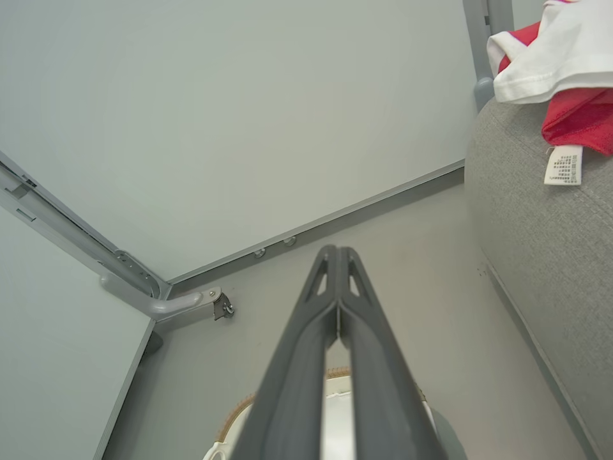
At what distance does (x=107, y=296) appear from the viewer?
30.10 inches

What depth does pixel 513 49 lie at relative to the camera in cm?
30.5

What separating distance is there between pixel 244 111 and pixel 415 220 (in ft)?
1.518

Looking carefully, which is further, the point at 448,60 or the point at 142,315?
the point at 142,315

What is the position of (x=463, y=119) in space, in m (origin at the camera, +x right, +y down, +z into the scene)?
(0.314, -0.222, 0.629)

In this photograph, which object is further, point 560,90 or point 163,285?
point 163,285

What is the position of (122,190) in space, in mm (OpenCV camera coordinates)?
(-424, -90, 762)

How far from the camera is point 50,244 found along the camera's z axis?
2.334 ft

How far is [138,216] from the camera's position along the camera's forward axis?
2.632 ft

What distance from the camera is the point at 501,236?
33.6 cm

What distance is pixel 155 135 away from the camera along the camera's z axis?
684 millimetres

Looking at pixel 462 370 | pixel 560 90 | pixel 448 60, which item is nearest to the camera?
pixel 560 90

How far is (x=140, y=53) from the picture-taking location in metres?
0.597

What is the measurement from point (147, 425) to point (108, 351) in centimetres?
19.7

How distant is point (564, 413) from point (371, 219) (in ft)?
1.948

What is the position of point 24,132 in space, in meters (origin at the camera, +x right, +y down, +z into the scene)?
(-0.578, -0.199, 0.680)

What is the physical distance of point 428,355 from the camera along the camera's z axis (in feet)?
1.668

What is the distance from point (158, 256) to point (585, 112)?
90.6cm

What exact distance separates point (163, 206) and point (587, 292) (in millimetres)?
800

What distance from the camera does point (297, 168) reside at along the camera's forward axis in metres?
0.717

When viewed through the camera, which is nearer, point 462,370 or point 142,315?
point 462,370

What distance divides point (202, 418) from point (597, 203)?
0.755m

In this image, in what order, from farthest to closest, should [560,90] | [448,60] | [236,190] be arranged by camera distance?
[236,190], [448,60], [560,90]
